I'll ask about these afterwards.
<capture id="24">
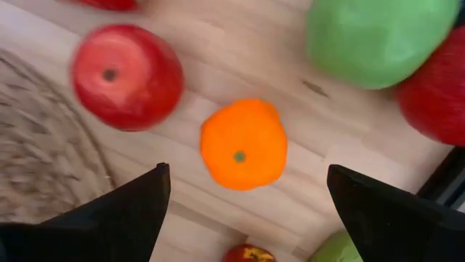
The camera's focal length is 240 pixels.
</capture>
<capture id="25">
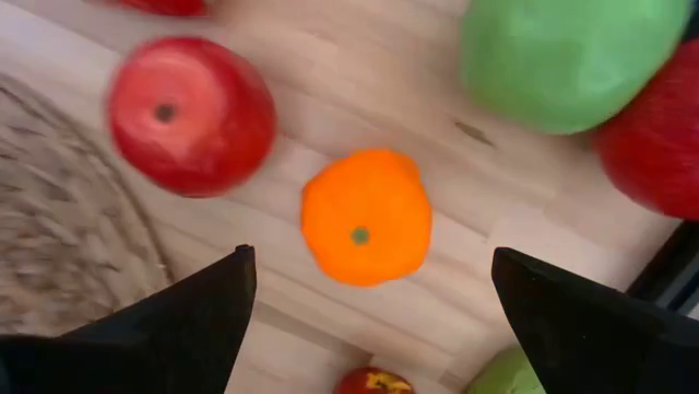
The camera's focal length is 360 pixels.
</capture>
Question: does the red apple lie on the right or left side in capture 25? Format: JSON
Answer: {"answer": "left"}

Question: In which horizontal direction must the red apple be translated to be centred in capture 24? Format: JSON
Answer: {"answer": "right"}

